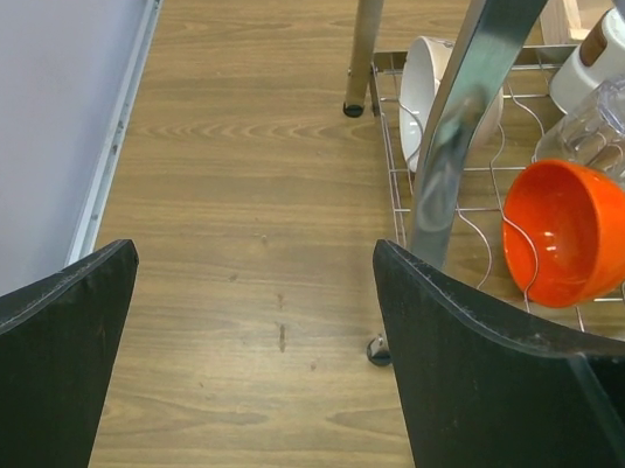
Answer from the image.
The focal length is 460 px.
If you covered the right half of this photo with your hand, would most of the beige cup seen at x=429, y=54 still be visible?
no

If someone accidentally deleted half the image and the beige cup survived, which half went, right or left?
left

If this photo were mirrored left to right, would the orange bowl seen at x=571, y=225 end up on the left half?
yes

